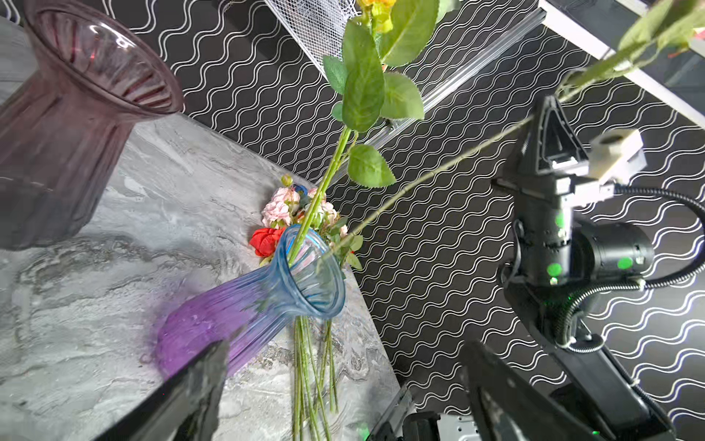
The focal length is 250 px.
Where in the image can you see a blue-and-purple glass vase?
[263,294]

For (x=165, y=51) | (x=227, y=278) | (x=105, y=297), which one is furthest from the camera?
(x=165, y=51)

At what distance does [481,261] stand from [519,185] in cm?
53.0

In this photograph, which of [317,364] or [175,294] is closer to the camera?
[175,294]

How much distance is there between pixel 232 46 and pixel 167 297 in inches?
19.16

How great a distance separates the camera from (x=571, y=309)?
277mm

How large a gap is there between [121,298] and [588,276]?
1.761 ft

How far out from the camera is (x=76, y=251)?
27.5 centimetres

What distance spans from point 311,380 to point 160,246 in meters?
0.337

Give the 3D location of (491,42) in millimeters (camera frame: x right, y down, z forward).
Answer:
(499, -536, 849)

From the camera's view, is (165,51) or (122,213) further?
(165,51)

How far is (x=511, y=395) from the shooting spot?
0.070 metres

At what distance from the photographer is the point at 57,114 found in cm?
18.6

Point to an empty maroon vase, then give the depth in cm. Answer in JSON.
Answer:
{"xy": [76, 115], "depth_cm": 19.0}

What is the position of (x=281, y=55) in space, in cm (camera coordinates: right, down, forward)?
(-16.1, -34.8, 59.7)

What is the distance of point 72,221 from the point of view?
0.872 feet

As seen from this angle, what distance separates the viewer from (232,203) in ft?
1.715

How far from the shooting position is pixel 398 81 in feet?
0.655

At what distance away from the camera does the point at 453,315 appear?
2.418 feet
